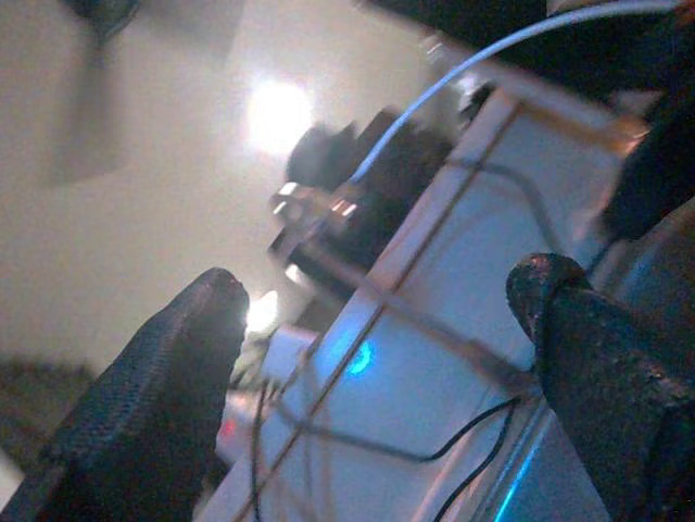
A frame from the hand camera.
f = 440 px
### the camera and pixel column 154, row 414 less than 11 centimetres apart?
yep

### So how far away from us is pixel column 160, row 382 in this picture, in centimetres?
About 6 centimetres.

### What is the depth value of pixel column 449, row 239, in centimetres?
The camera is 58 centimetres from pixel column 449, row 239.

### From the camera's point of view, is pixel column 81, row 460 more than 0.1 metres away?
nope

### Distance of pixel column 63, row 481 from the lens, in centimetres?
About 5 centimetres from the camera.

